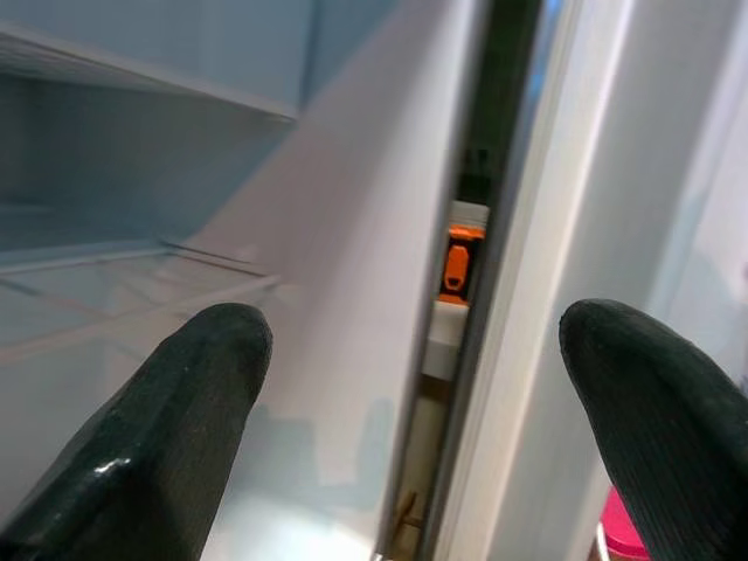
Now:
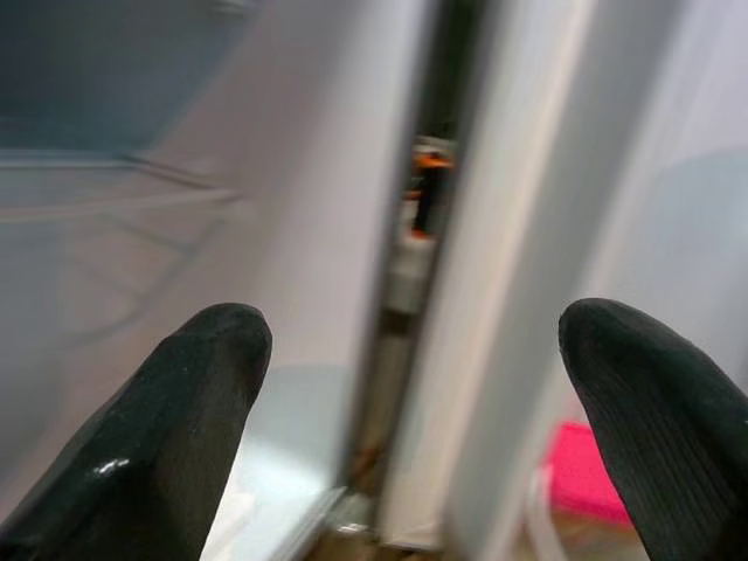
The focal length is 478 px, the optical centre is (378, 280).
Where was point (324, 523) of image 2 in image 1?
out of view
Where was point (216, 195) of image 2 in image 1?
[259, 278]
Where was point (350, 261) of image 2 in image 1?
[389, 333]
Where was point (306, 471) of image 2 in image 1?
[354, 534]
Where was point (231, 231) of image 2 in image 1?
[274, 310]
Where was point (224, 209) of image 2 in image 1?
[267, 291]
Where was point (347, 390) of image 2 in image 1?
[391, 453]
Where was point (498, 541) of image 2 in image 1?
out of view
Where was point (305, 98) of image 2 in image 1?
[343, 192]
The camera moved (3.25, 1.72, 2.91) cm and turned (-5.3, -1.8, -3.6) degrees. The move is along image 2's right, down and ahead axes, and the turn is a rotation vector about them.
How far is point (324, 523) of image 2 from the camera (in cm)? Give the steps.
In image 1: out of view, so can't triangulate
Estimated depth ~ 31.6 cm
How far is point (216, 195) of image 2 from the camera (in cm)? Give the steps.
In image 1: (259, 278)
Lens distortion: small
Without the rotation = (259, 278) rotated by (5.3, 1.8, 3.6) degrees = (276, 227)
Parallax in x = 276 - 216 = 60 px
Pixels from centre = 276 - 378 = -102 px
Depth = (focal length * move right - pixels from centre * move ahead) / parallax = (478 * 3.25 - (-102) * 2.91) / 60 = (1553.5 - (-296.82)) / 60 = 1850.32 / 60 = 30.8 cm
